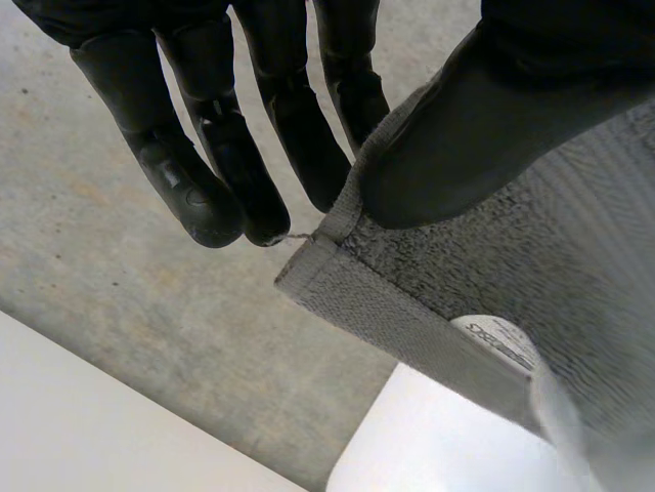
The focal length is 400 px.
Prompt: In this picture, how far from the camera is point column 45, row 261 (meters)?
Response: 0.610

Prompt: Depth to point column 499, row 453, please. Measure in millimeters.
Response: 391

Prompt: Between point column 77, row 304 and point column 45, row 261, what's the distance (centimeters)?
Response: 8.0

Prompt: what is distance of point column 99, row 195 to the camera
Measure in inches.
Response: 24.5

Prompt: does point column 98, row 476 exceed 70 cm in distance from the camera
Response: no

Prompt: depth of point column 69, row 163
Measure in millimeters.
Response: 613

